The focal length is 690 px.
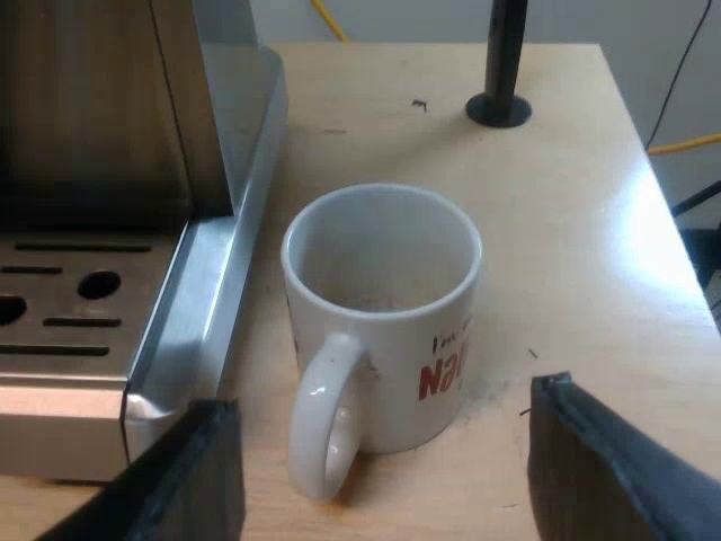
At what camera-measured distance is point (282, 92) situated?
46.2 centimetres

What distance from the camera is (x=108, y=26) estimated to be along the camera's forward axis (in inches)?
11.73

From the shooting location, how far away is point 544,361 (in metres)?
0.354

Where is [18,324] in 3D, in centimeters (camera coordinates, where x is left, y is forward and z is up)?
(15.0, 29.6, -1.7)

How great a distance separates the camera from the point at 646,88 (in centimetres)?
113.3

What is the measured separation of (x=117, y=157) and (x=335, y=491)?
197 millimetres

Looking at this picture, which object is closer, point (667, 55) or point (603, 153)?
point (603, 153)

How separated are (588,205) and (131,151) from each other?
27.6cm

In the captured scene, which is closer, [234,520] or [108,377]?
[234,520]

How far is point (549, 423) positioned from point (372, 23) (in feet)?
3.328

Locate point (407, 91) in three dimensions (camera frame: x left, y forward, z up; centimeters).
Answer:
(-2.8, 53.6, 14.9)

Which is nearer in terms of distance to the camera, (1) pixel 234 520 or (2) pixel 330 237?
(1) pixel 234 520

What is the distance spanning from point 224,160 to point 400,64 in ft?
0.889

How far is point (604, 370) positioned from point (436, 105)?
0.848 feet

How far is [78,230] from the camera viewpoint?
1.112ft

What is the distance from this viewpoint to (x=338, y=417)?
0.293m

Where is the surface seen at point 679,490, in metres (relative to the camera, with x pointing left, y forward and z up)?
(-0.036, 0.081, -0.024)

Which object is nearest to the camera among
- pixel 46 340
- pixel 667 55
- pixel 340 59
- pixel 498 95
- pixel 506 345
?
pixel 46 340

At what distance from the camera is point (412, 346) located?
0.262 metres

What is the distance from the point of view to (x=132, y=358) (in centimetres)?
28.3

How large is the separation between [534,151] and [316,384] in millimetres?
302

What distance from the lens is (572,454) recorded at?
0.100m

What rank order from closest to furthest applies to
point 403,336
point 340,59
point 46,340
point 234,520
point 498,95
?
point 234,520 < point 403,336 < point 46,340 < point 498,95 < point 340,59
